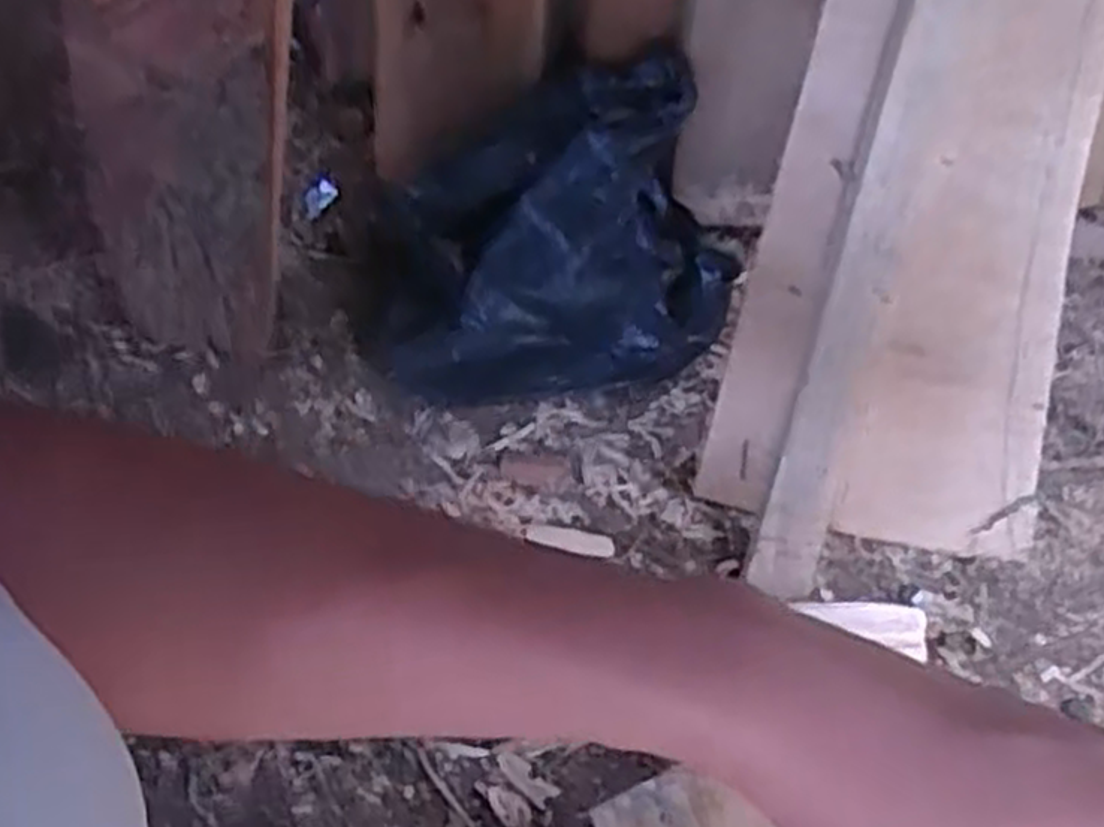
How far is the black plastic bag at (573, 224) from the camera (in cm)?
70.3
